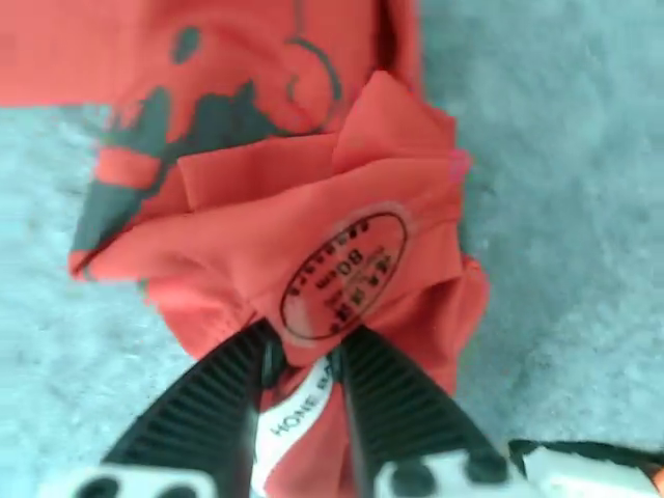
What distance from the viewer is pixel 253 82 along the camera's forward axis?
130 millimetres

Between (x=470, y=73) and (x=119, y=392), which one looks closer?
(x=470, y=73)

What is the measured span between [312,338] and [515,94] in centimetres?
9.2

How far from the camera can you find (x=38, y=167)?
14.5 centimetres

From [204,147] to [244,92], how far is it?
0.061ft

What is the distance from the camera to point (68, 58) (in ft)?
0.424

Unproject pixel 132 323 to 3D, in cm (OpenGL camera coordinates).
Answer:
(-7.1, -2.9, -17.6)

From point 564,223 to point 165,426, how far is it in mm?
140

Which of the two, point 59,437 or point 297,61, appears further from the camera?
point 59,437

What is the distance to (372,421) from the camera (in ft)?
0.305

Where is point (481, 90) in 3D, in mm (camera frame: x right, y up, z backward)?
(46, 45, -138)

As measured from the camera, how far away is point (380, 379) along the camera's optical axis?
10.3cm

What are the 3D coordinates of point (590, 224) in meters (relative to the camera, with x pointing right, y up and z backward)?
(0.091, 0.007, -0.162)

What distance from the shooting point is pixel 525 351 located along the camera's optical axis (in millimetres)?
191

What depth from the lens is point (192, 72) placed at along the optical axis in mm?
126

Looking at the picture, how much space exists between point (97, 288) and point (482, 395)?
16.0cm

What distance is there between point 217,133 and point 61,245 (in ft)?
0.231

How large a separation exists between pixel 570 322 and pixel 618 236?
3.9cm

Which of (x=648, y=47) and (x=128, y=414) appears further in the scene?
(x=128, y=414)

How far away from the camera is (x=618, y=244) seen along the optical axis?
16.8 cm

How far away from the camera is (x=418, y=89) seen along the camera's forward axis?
134mm
